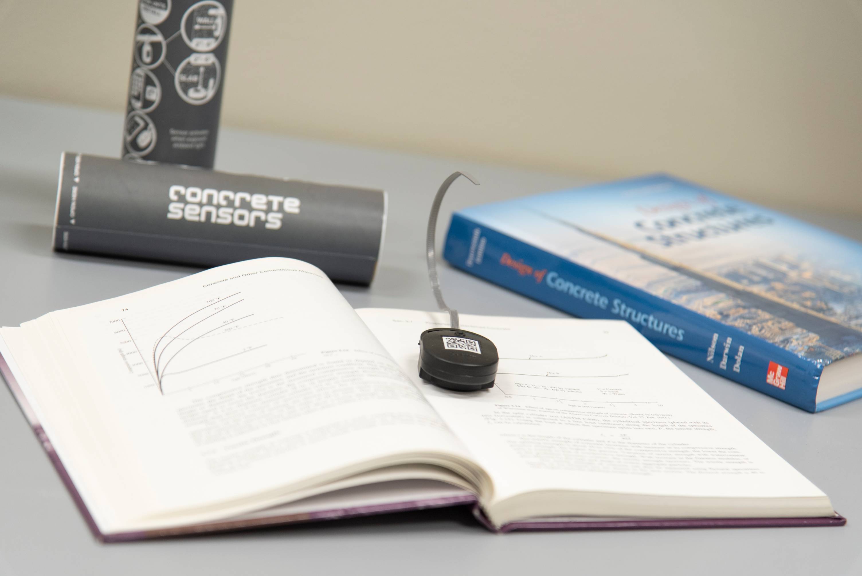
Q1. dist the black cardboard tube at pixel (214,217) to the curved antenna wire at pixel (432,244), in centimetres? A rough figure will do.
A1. About 11 centimeters

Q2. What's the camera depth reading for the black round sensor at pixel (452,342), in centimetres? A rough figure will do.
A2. About 54 centimeters

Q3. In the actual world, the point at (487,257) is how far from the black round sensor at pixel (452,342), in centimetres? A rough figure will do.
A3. About 18 centimeters

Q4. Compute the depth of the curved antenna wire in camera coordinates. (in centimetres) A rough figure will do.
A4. About 63 centimeters

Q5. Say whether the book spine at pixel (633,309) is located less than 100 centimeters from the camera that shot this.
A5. Yep

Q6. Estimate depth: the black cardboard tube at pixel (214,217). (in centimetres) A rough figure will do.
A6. About 64 centimeters

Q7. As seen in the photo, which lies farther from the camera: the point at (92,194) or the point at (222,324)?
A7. The point at (92,194)

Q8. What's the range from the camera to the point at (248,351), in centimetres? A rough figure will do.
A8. About 50 centimeters

